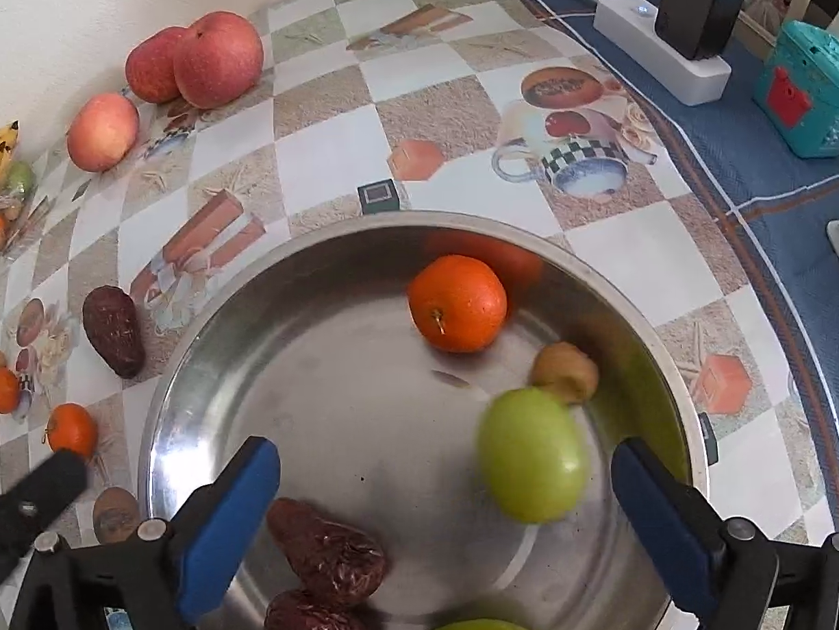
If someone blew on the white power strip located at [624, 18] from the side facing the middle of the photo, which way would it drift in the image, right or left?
right
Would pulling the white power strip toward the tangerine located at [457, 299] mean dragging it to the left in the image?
yes
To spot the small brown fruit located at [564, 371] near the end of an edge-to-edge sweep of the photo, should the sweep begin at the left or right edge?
left
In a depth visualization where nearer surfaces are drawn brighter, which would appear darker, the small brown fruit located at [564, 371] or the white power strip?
the white power strip
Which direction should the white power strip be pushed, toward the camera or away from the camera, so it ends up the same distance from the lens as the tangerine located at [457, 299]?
toward the camera
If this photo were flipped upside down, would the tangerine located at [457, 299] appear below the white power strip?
no
